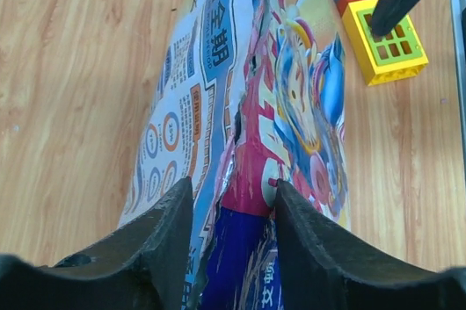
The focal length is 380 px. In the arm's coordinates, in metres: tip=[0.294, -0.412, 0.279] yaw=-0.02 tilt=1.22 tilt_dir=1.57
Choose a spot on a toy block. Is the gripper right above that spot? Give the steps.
Toy block: pixel (390, 56)
Going straight down, the gripper lands at: (234, 187)
Error right in the image ~ 0.162 m
Error up in the image ~ 0.199 m
Image right, in the arm's axes = (cos(yaw), sin(yaw)) = (cos(-0.02), sin(-0.02)) = (1.000, -0.020)
Image up, in the arm's axes = (-sin(yaw), cos(yaw)) = (0.020, 1.000)
Move = error right * image right + error up * image up = 0.162 * (1.000, -0.020) + 0.199 * (0.020, 1.000) = (0.166, 0.196) m
Target = tip + move = (0.294, -0.412) + (0.166, 0.196) = (0.460, -0.216) m
Length of the move = sqrt(0.166**2 + 0.196**2) = 0.257 m
Lined up (within 0.02 m)? 0.257 >= 0.02, so no
